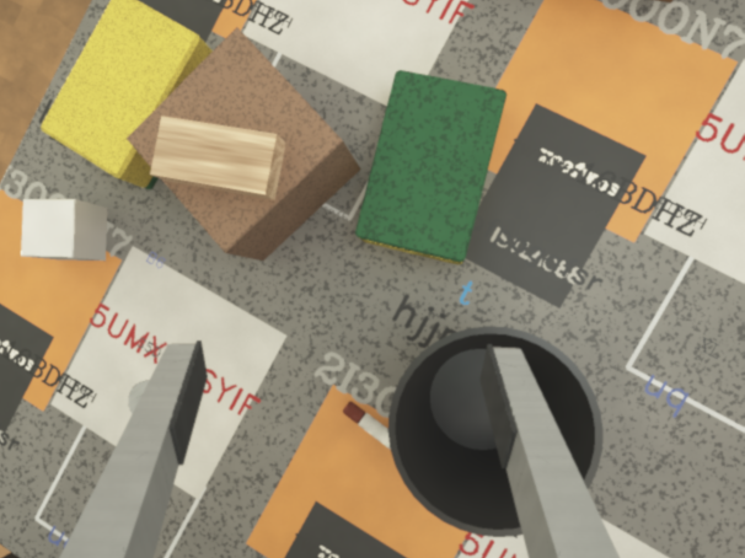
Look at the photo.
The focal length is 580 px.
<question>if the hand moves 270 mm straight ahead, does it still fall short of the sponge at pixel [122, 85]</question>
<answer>No</answer>
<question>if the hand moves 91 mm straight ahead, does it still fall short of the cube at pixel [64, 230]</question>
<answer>Yes</answer>
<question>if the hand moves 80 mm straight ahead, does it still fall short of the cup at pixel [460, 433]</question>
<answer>Yes</answer>
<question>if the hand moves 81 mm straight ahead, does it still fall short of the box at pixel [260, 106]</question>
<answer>Yes</answer>
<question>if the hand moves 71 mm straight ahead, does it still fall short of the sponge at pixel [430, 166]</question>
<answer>Yes</answer>
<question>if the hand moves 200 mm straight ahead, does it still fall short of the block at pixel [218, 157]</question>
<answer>No</answer>
